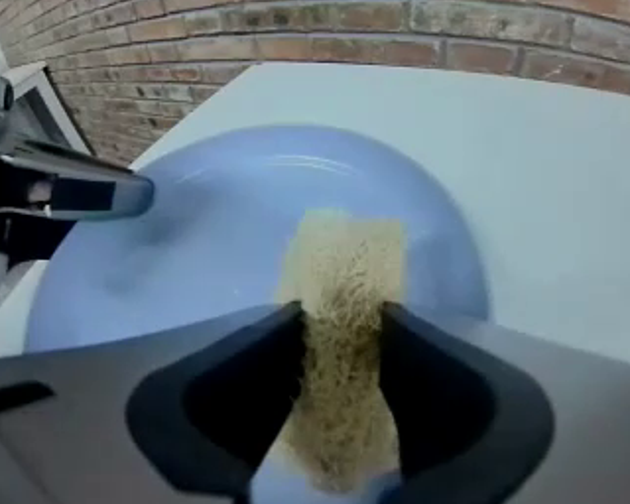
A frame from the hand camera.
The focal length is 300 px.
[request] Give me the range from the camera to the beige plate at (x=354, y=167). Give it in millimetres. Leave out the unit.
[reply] not in frame
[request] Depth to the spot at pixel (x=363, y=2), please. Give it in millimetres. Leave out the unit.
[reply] 346
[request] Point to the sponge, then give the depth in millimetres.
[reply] (x=343, y=245), 115 mm
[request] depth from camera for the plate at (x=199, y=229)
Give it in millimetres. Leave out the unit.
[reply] 212
